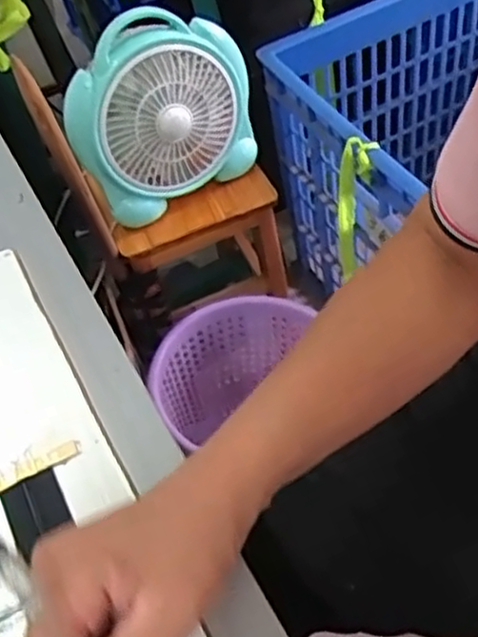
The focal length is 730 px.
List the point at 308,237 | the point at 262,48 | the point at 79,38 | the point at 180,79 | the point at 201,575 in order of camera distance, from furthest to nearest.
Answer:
the point at 79,38 > the point at 308,237 > the point at 262,48 > the point at 180,79 > the point at 201,575

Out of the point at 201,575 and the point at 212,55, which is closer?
the point at 201,575

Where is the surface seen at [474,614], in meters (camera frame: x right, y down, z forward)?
(0.158, 0.198, 0.494)

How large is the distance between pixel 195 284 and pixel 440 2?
640 millimetres

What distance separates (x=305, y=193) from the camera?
3.956ft

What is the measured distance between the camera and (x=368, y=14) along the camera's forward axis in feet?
3.657

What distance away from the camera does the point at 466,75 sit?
1.278m

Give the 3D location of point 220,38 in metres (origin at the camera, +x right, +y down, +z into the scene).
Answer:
(-0.023, -0.346, 0.887)

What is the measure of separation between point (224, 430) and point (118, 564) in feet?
0.316

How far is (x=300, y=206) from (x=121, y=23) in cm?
51.9

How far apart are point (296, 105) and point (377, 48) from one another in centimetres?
18.8

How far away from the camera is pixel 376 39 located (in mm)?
1142

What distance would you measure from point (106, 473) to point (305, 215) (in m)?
0.913

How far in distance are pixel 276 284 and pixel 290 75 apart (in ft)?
1.019

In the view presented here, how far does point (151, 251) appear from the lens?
94.3cm

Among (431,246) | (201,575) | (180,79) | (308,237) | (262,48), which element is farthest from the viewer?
(308,237)

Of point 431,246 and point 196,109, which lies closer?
point 431,246

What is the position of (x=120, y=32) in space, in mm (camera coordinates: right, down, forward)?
(-137, -330, 831)

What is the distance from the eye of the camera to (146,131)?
34.27 inches

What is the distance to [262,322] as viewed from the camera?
3.614ft

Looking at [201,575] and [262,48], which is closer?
[201,575]

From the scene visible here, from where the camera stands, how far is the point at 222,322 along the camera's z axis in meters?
1.072

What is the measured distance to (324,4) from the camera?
1203mm
